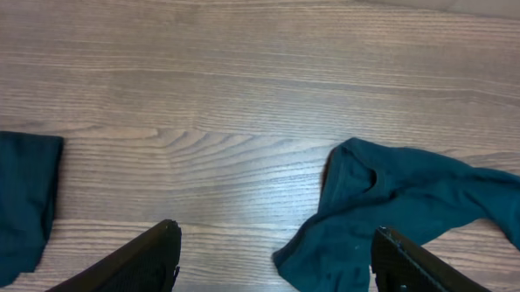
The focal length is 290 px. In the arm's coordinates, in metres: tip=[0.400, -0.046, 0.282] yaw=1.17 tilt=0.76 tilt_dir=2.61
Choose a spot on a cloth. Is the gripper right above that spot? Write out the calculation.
Cloth: pixel (30, 152)
Where the gripper would land: (248, 224)
Offset right in the picture: about -0.258 m
Offset up in the picture: about 0.075 m
Picture right, in the arm's axes = (cos(yaw), sin(yaw)) = (cos(1.17), sin(1.17)) = (0.390, 0.921)
Picture up, in the arm's axes = (-sin(yaw), cos(yaw)) = (-0.921, 0.390)
Move = offset right * picture right + offset up * picture up = -0.258 * (0.390, 0.921) + 0.075 * (-0.921, 0.390) = (-0.170, -0.208) m
Goal = tip + move = (0.400, -0.046) + (-0.170, -0.208) = (0.230, -0.254) m
Length of the move = sqrt((-0.170)^2 + (-0.208)^2) = 0.269 m
Lined up (within 0.02 m)? 0.269 >= 0.02, so no
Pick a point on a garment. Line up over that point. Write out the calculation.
Garment: pixel (405, 188)
Where the gripper would land: (248, 224)
Offset right in the picture: about 0.213 m
Offset up in the picture: about 0.050 m
Picture right, in the arm's axes = (cos(yaw), sin(yaw)) = (cos(1.17), sin(1.17)) = (0.390, 0.921)
Picture up, in the arm's axes = (-sin(yaw), cos(yaw)) = (-0.921, 0.390)
Move = offset right * picture right + offset up * picture up = 0.213 * (0.390, 0.921) + 0.050 * (-0.921, 0.390) = (0.037, 0.216) m
Goal = tip + move = (0.400, -0.046) + (0.037, 0.216) = (0.437, 0.170) m
Length of the move = sqrt(0.037^2 + 0.216^2) = 0.219 m
Lined up already (within 0.02 m)? 0.219 >= 0.02, so no
